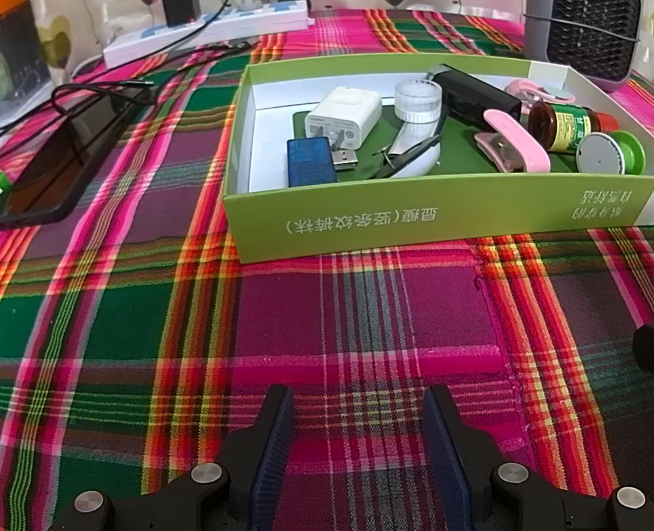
Question: how far between the spot at pixel (57, 439) and the spot at pixel (535, 440)
Measure in centimeters.
Answer: Around 17.0 centimeters

Question: Is it the spot at pixel (632, 36) or the spot at pixel (535, 440) that's closer to the camera?
Answer: The spot at pixel (535, 440)

Question: Between the spot at pixel (88, 42) and the spot at pixel (57, 439), which is at greater depth?
Answer: The spot at pixel (88, 42)

Question: If I'm looking through this camera, how far away is the spot at pixel (63, 475)? Measure in centimeters.
Answer: Around 10.7 centimeters

Question: The spot at pixel (553, 509) — depth? Measure in centimeters.
Answer: Around 5.7 centimeters

Question: Give the depth of the spot at pixel (436, 402) relative to the camera. Measure in centimeters.
Answer: Around 9.9 centimeters

